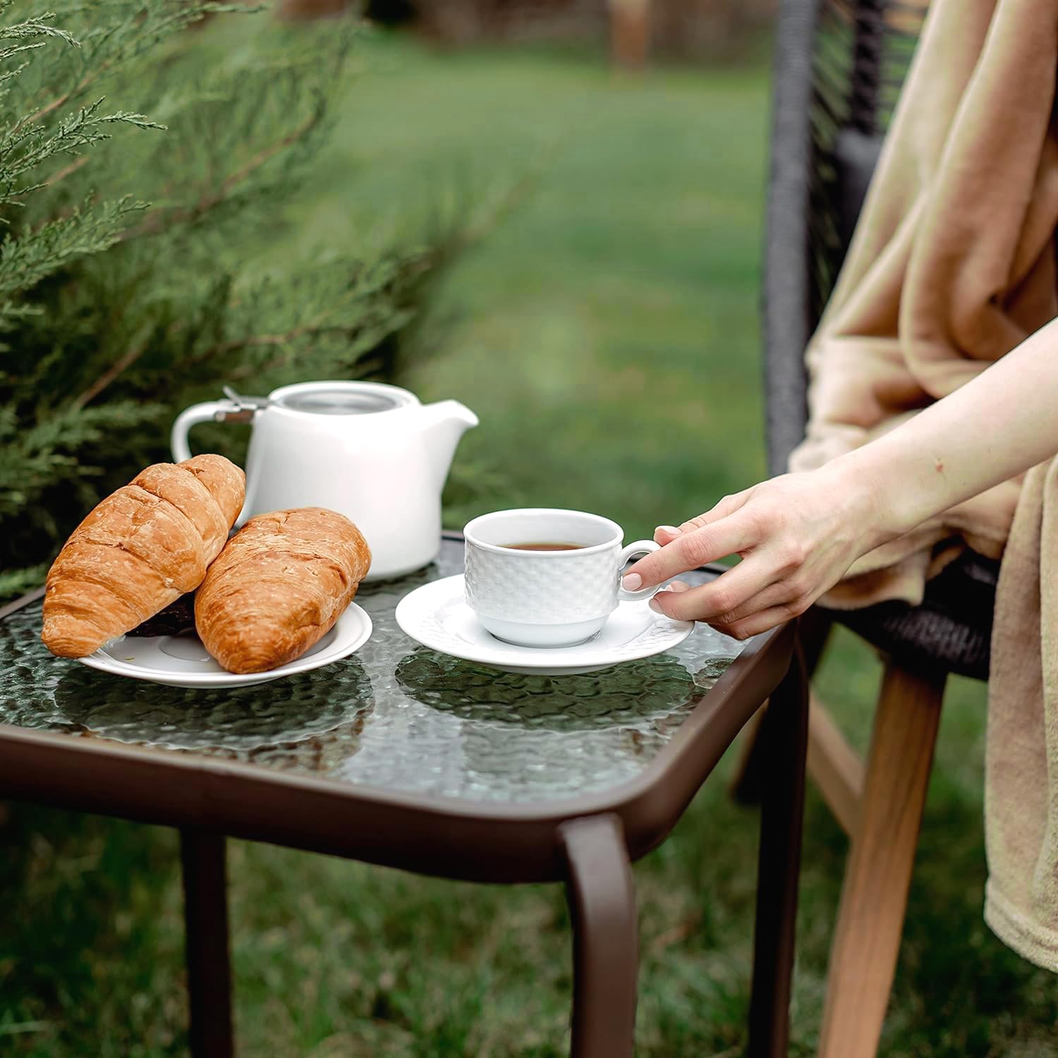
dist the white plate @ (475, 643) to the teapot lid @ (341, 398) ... 24 centimetres
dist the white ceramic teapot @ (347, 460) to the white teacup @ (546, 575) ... 19 centimetres
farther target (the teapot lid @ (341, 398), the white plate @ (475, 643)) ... the teapot lid
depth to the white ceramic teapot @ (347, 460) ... 116 centimetres
